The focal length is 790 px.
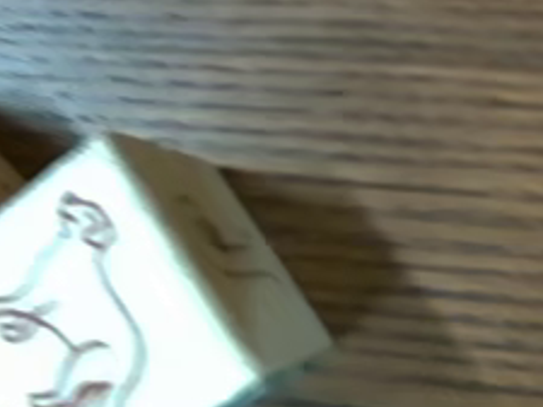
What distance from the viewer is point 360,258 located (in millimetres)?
102

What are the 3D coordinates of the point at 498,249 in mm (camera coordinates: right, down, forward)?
(29, 6, 97)

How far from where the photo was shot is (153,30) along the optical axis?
0.114 meters

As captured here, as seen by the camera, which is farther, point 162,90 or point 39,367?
point 162,90

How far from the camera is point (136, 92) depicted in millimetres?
114

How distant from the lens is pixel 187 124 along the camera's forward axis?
111mm

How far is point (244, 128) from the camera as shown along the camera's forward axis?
0.108 m

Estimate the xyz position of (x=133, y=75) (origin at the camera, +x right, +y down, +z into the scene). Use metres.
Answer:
(-0.019, -0.017, 0.114)

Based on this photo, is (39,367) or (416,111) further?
(416,111)

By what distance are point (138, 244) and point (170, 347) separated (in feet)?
0.035

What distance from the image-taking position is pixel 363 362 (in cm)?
10.1

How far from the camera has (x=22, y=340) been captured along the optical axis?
8.1 centimetres

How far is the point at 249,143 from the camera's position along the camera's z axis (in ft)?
0.355

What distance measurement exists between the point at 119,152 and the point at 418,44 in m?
0.043

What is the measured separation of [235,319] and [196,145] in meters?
0.038

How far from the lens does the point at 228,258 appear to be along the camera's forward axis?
87mm

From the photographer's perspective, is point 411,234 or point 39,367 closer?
point 39,367

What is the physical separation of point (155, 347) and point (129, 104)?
0.155ft

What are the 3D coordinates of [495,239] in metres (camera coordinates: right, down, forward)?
(0.028, 0.005, 0.097)
